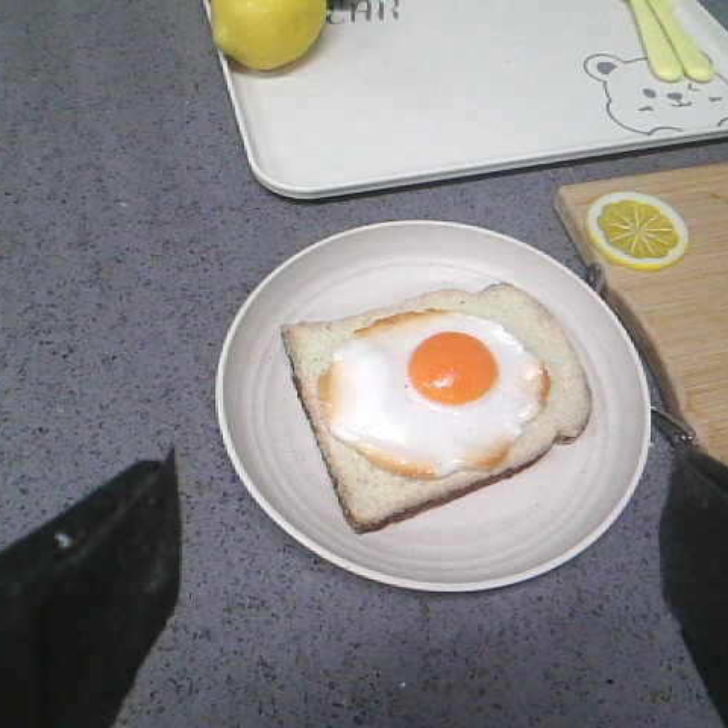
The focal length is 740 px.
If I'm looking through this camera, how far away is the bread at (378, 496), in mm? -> around 312 mm
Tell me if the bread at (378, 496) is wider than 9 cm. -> yes
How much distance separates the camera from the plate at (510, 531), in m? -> around 0.322 m
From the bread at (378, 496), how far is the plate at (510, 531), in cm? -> around 6.0 cm
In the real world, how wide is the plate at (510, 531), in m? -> around 0.195 m
